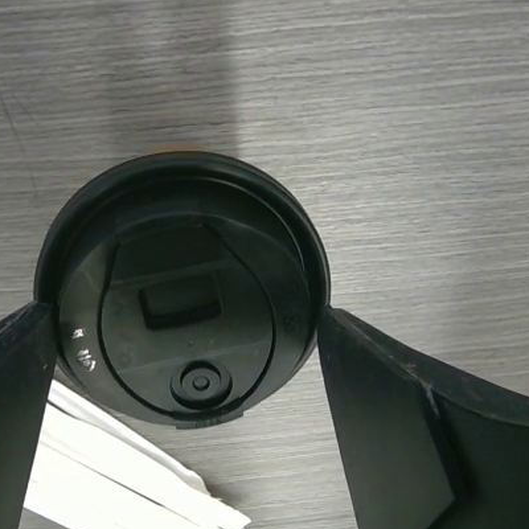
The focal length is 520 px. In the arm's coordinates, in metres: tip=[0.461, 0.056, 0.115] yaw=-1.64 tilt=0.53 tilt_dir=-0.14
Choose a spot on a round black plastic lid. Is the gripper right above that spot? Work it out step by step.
Round black plastic lid: at (184, 270)
Going straight down, the gripper lands at: (186, 316)
Gap right in the picture ≈ -0.001 m
Gap up in the picture ≈ 0.018 m
Picture right, in the arm's axes = (cos(yaw), sin(yaw)) = (cos(-1.64), sin(-1.64)) = (-0.069, -0.998)
Picture up, in the arm's axes = (-sin(yaw), cos(yaw)) = (0.998, -0.069)
Move = gap right × picture right + gap up × picture up = -0.001 × (-0.069, -0.998) + 0.018 × (0.998, -0.069) = (0.018, 0.000) m
New position = tip + move = (0.461, 0.056) + (0.018, 0.000) = (0.479, 0.056) m
Distance to move = √(0.018² + 0.000²) = 0.018 m
Lined up (within 0.02 m)? 0.018 < 0.02, so yes
